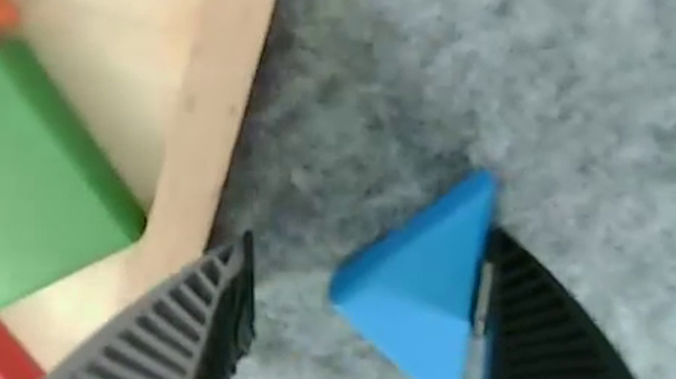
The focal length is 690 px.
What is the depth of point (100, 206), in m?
0.104
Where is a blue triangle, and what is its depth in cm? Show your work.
Location: (417, 281)
Edge pixels: (338, 270), (474, 292)
Size in pixels = sqrt((474 - 338)**2 + (292 - 270)**2) = 138 px
Actual size ~ 2.3 cm
Depth = focal length * actual size / size in pixels = 690 * 2.3 / 138 = 11.5 cm
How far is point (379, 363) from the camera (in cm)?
13.0
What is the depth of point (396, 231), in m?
0.115
